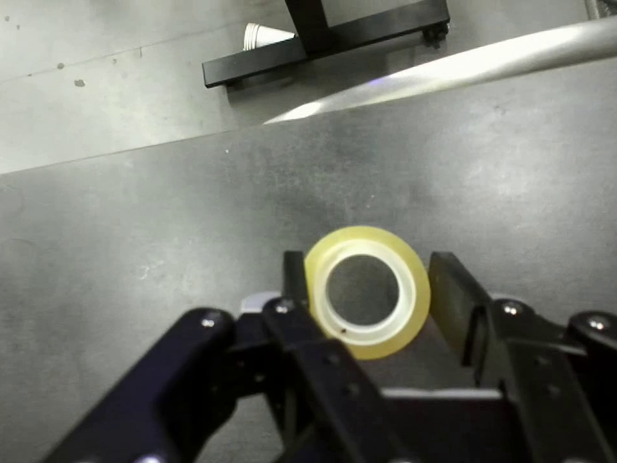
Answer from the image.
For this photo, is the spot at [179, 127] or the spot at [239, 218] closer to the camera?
spot at [239, 218]
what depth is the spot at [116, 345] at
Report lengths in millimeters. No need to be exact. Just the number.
262
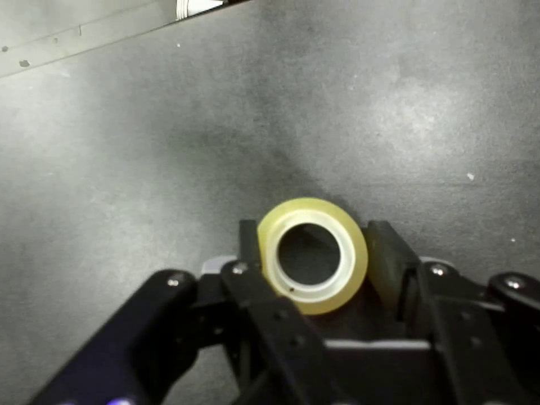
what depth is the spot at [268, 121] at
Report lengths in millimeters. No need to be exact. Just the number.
186
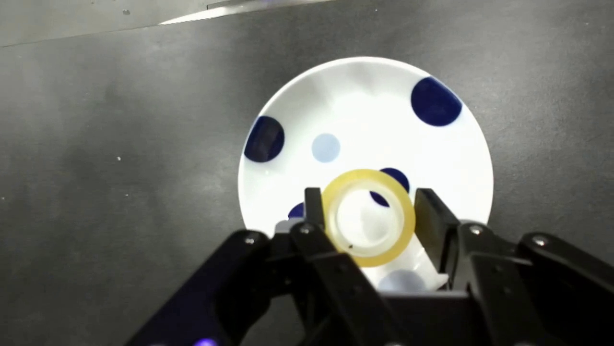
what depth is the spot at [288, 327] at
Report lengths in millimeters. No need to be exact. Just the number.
225
